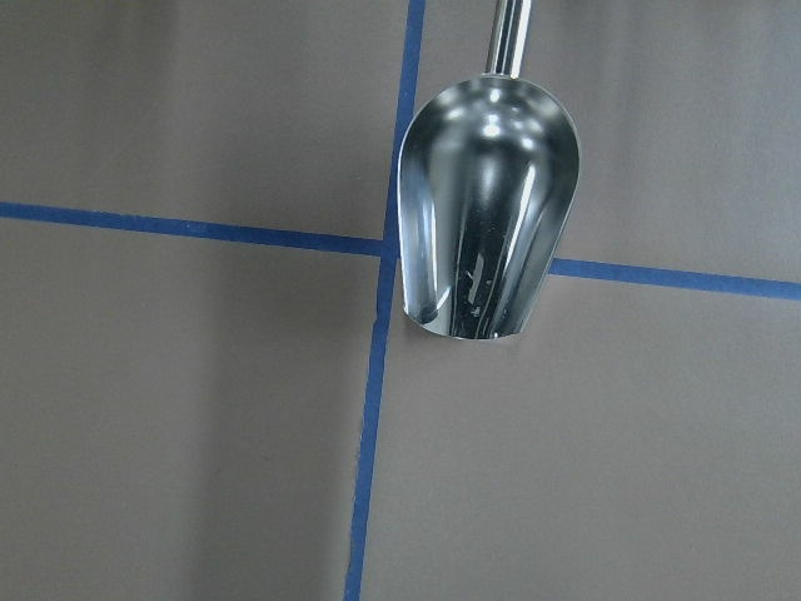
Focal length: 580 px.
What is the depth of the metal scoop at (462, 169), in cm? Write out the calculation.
True span ≈ 9.6 cm
Opposite edges: (398, 169), (578, 169)
Span in pixels = 578 − 398 = 180 px
Depth = focal length × true span ÷ span in pixels = 580 × 9.6 ÷ 180 = 30.9 cm
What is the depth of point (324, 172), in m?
0.36
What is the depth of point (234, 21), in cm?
35.6
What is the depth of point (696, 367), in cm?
34.6
